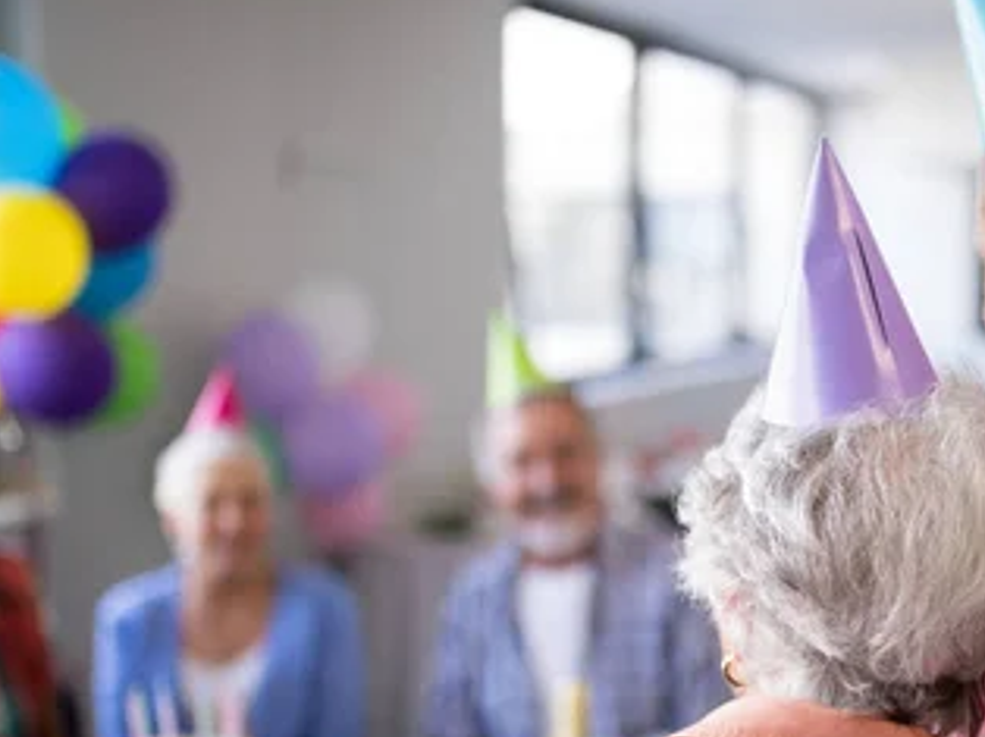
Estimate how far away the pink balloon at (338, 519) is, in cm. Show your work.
Endpoints: (303, 521), (386, 501)
Real size ≈ 24.7 cm
Size in pixels = sqrt((386 - 303)^2 + (521 - 501)^2) = 85 px
Focal length ≈ 1480 px
Depth = focal length * real size / size in pixels = 1480 * 24.7 / 85 = 430.1 cm
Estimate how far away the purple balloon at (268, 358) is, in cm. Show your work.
Endpoints: (274, 312), (274, 418)
Real size ≈ 28.5 cm
Size in pixels = 418 - 312 = 106 px
Depth = focal length * real size / size in pixels = 1480 * 28.5 / 106 = 397.9 cm
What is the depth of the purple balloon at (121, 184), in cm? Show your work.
Endpoints: (112, 130), (112, 253)
Real size ≈ 24.6 cm
Size in pixels = 253 - 130 = 123 px
Depth = focal length * real size / size in pixels = 1480 * 24.6 / 123 = 296.0 cm
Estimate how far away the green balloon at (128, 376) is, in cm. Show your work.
Endpoints: (131, 318), (123, 422)
Real size ≈ 22.2 cm
Size in pixels = sqrt((131 - 123)^2 + (422 - 318)^2) = 104 px
Depth = focal length * real size / size in pixels = 1480 * 22.2 / 104 = 315.9 cm
